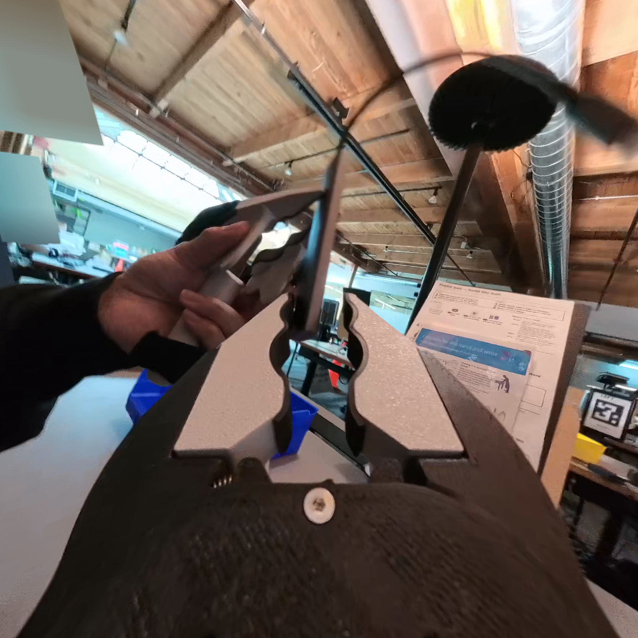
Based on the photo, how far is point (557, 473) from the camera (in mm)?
396

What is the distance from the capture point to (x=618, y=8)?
5.168ft

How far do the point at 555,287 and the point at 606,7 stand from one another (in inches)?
158.34

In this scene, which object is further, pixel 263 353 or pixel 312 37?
pixel 312 37

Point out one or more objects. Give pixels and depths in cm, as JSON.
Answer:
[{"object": "roll", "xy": [493, 103], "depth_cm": 90.7}, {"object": "pole", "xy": [445, 224], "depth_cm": 98.6}, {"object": "black strip", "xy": [321, 248], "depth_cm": 13.9}]

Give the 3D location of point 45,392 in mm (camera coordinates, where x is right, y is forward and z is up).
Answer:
(-210, 206, -57)

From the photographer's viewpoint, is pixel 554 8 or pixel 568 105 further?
pixel 554 8

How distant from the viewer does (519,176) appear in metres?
2.608

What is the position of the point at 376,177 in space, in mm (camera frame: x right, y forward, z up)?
(777, 3605, 1909)

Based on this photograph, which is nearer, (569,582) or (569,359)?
(569,582)

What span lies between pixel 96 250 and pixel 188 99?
2823 mm

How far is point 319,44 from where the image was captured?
98.77 inches

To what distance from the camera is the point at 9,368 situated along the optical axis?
0.189 meters

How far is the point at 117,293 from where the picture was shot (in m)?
0.201

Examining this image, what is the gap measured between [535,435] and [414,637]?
1.766ft

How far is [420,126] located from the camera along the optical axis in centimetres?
308.9

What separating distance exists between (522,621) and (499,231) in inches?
174.13

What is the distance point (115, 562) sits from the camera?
4.3 cm
